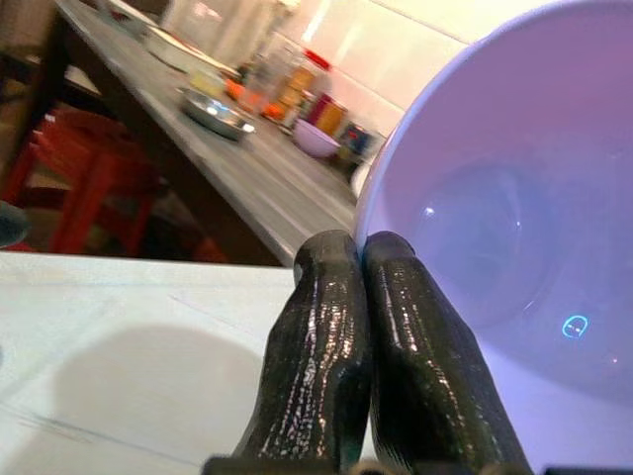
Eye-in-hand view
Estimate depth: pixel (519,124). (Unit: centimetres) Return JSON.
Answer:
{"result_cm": 13.0}
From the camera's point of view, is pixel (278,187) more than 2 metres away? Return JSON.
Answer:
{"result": false}
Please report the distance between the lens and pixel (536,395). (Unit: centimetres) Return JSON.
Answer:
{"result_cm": 14.7}
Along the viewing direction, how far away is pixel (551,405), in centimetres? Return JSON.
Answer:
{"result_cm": 14.6}
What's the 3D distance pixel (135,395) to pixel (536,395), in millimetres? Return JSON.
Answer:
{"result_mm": 171}
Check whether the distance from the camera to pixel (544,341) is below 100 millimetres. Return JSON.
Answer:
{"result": false}
